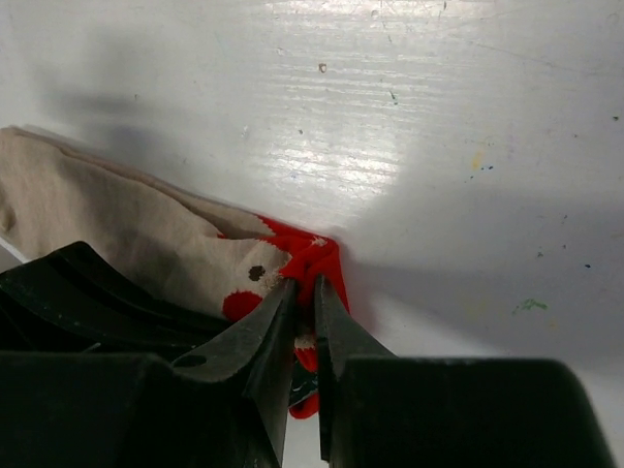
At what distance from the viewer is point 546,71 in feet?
0.342

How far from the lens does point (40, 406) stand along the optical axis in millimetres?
32

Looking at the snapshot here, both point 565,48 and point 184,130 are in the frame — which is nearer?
point 565,48

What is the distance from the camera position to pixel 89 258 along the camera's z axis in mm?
173

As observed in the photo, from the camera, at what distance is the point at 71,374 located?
0.033 m

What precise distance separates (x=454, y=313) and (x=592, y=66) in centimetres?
8.5

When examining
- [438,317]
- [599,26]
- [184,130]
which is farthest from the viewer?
[184,130]

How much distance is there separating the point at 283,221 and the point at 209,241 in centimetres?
3.3

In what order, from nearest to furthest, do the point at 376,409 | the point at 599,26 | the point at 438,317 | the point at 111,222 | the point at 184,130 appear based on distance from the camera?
the point at 376,409
the point at 599,26
the point at 438,317
the point at 184,130
the point at 111,222

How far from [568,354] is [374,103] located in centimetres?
10.3

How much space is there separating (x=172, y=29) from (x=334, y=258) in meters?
0.104

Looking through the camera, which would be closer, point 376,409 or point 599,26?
point 376,409

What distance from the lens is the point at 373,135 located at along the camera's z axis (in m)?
0.132

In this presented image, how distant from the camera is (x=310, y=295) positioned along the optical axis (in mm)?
150

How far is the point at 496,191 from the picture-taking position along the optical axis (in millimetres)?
121

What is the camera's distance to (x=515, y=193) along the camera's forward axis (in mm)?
119

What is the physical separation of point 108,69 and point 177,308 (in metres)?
0.106

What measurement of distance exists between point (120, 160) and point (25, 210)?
0.280 ft

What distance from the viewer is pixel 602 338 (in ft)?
0.404

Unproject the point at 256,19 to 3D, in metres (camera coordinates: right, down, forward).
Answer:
(-0.018, -0.071, 0.135)

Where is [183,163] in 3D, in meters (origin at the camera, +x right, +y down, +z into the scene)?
(-0.055, -0.030, 0.175)

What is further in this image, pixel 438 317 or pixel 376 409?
pixel 438 317

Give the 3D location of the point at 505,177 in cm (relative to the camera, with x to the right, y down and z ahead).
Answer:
(5.7, -1.7, 11.8)
